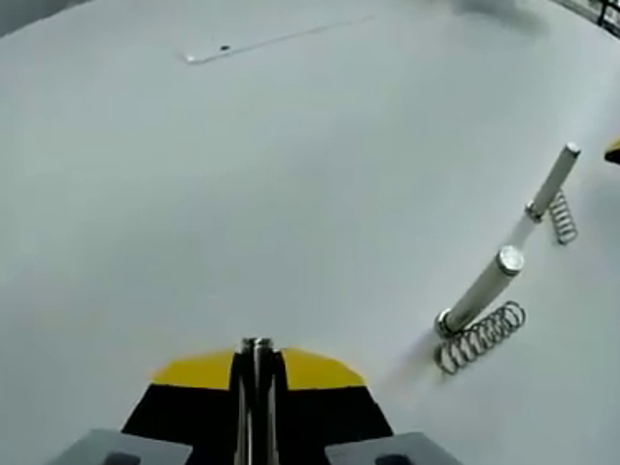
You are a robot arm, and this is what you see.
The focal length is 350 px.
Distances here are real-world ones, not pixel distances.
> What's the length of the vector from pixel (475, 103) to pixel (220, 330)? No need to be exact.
Close to 30 centimeters.
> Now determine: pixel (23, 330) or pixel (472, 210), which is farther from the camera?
Pixel (472, 210) is deeper.
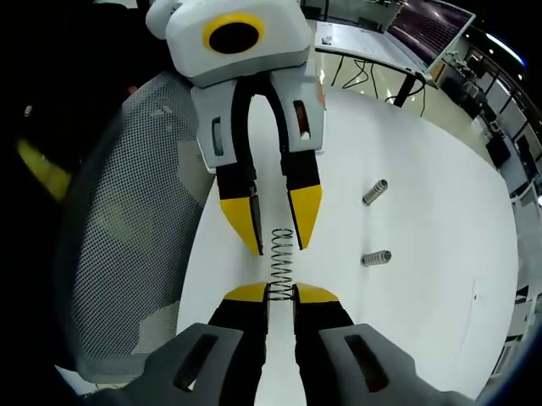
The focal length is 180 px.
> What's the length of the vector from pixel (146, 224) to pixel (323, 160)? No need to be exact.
Close to 28 centimeters.
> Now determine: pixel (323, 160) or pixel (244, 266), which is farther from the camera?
Pixel (323, 160) is deeper.
